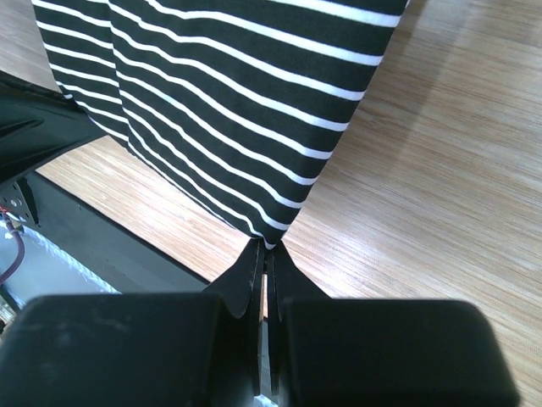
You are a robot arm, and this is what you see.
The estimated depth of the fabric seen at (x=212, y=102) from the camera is 5.0 in.
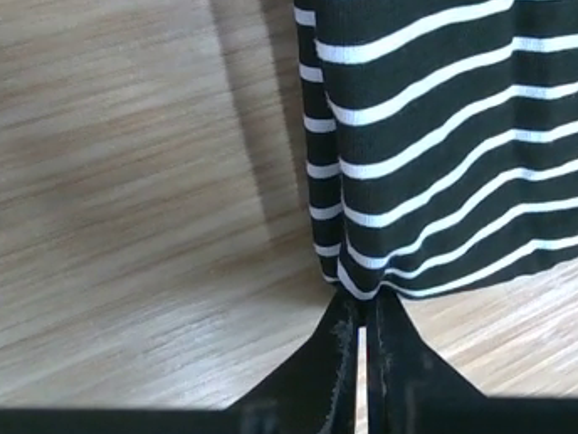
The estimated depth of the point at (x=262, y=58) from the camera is 4.6 in.
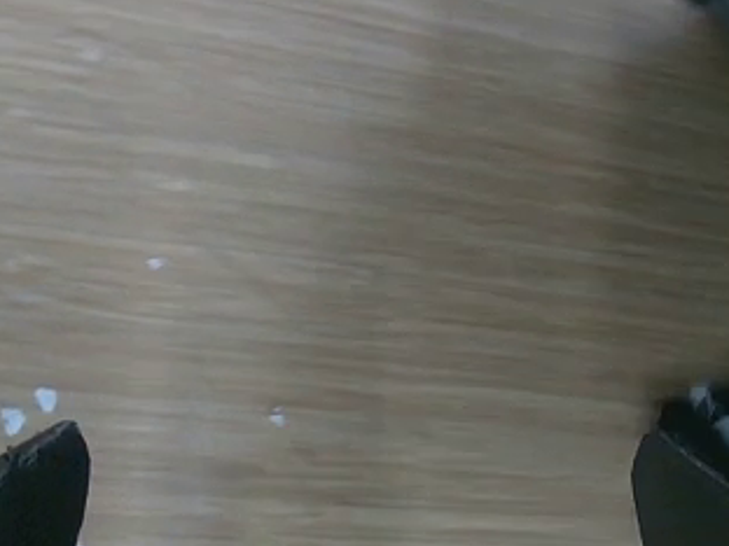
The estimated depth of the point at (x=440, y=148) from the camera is 12.6 in.
